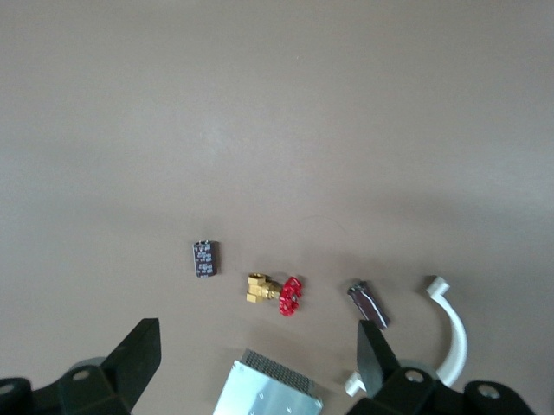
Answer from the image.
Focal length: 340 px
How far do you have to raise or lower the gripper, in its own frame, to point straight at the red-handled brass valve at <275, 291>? 0.070 metres down
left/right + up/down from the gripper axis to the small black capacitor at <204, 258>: 0.093 metres to the left; 0.030 metres down
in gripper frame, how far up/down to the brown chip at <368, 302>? 0.078 metres down
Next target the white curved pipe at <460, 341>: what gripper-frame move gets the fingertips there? 0.237 metres to the right; 0.123 metres down; 0.243 metres forward
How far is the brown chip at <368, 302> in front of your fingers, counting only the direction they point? 0.261 metres
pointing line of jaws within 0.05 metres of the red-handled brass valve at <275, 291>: nope
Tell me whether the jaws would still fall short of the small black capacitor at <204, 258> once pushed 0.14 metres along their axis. yep
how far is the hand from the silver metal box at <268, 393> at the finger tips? 0.343 metres
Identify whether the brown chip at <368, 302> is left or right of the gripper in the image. right
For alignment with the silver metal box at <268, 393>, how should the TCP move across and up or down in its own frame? 0.005 metres to the left; 0.210 metres down
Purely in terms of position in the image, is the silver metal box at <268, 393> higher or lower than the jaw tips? lower
